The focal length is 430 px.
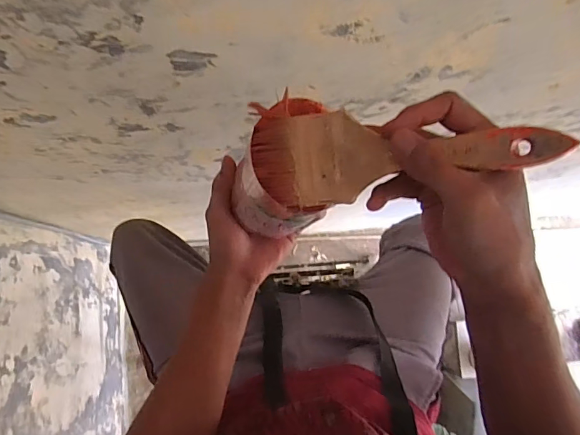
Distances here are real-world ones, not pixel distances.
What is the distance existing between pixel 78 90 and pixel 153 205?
35.62 inches

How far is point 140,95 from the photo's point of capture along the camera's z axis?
0.640m

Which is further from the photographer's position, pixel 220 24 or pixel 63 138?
pixel 63 138

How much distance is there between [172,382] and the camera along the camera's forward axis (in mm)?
409

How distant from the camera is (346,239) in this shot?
2.758 metres

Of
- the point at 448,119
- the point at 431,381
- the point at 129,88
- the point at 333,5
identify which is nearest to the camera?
the point at 448,119

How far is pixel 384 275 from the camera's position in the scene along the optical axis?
2.341 feet

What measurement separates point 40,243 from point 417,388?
1.497m

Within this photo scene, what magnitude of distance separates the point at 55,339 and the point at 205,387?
1484mm

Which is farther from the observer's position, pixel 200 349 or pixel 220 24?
pixel 220 24

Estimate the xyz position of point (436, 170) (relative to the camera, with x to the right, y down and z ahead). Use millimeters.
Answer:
(84, -27, 251)

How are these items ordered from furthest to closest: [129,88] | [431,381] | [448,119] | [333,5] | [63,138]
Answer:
[63,138]
[129,88]
[431,381]
[333,5]
[448,119]

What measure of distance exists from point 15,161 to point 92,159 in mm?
147

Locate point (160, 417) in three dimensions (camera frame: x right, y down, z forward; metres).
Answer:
(-0.119, 0.183, 0.393)

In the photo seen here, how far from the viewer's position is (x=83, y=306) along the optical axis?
73.98 inches

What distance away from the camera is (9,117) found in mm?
677

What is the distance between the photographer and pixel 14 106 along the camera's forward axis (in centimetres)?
63.9

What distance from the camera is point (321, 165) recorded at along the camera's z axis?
29.4 centimetres

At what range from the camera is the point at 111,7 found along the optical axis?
44.1cm

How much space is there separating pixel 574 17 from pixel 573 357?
7.656 feet

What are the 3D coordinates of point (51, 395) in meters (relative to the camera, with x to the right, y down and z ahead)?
(-0.867, 0.650, 1.555)

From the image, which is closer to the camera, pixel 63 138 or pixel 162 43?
pixel 162 43

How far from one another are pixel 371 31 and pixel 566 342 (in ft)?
7.708
